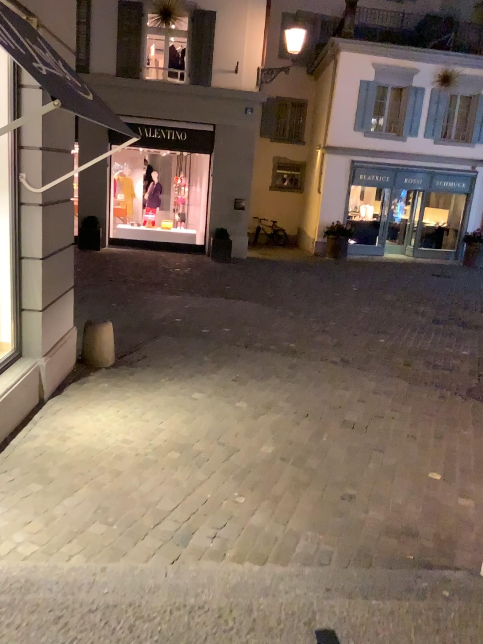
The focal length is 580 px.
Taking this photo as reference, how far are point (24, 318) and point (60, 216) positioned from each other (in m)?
0.82

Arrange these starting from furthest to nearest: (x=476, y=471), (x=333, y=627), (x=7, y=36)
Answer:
1. (x=476, y=471)
2. (x=7, y=36)
3. (x=333, y=627)

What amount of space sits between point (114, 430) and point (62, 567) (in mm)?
1935

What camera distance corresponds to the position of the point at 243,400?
16.4 ft

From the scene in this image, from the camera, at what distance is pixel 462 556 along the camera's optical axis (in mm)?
2947

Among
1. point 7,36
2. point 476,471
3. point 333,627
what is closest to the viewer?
point 333,627

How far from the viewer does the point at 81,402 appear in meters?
4.67

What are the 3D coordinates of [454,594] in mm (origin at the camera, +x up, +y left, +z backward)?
(-1012, -790, -2158)

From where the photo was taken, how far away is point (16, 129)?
419 centimetres

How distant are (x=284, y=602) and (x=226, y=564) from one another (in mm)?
528

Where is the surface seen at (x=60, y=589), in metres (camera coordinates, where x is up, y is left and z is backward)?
(-0.91, 0.62, -1.97)

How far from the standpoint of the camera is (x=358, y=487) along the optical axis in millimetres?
3723

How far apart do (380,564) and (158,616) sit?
1.26 meters

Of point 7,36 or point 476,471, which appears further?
point 476,471

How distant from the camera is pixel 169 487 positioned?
11.4 feet

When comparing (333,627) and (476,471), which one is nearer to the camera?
(333,627)

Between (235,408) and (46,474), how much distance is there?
1738 mm

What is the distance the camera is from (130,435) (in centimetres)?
414

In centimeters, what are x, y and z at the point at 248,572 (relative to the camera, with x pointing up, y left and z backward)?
(-104, -3, -240)

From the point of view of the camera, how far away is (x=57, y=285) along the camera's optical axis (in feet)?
15.4

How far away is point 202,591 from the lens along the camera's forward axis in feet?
7.00

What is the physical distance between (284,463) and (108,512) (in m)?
1.31
